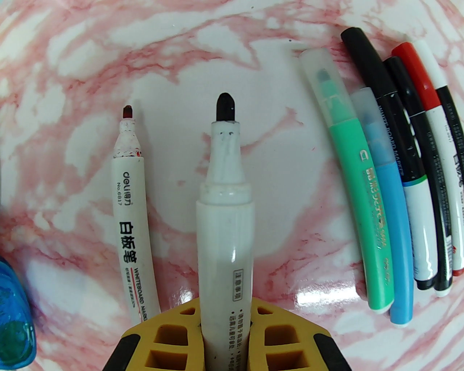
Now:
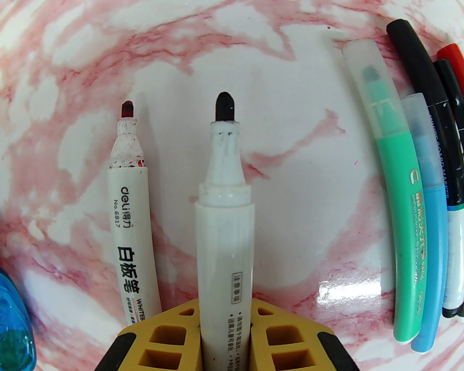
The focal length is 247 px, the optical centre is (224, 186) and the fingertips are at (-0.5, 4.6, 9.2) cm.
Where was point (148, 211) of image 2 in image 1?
[144, 194]
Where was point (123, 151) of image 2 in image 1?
[125, 144]
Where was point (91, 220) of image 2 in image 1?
[95, 206]
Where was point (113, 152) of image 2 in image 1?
[116, 145]
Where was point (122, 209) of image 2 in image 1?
[124, 190]
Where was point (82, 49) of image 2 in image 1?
[86, 62]
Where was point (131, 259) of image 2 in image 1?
[130, 232]
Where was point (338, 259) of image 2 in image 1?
[304, 230]
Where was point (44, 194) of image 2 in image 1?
[51, 187]
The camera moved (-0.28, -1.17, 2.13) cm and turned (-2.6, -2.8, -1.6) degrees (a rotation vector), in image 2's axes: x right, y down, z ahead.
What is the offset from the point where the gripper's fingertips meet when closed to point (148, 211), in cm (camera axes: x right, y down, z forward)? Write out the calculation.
In image 1: (144, 194)
Lens distortion: small
Without the rotation = (144, 194) rotated by (2.6, 2.8, 1.6) degrees = (157, 181)
Parallax in y = 181 - 211 = -30 px
Pixels from centre = 181 - 186 = -5 px
Depth = (focal length × move down - pixels from centre × move ahead) / parallax = (247 × (-1.17) - (-5) × 2.13) / (-30) = (-288.99 - (-10.65)) / (-30) = -278.34 / (-30) = 9.3 cm
Right of the camera ≈ -3.0 cm
Down from the camera ≈ 1.0 cm
From the fingertips = (right, down, depth) - fingertips = (-3.0, 1.0, 9.3) - (-0.5, 4.6, 9.2) = (-2.5, -3.6, 0.1) cm
Is that point where the fingertips would close? no
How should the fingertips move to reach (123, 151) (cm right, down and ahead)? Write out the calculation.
In image 1: (125, 144)
Lens distortion: too large to triangulate
Estimated depth ≈ 7.9 cm
Right of the camera ≈ -3.5 cm
Down from the camera ≈ -1.2 cm
From the fingertips = (right, down, depth) - fingertips = (-3.5, -1.2, 7.9) - (-0.5, 4.6, 9.2) = (-3.0, -5.8, -1.3) cm
Is that point where the fingertips would close? no
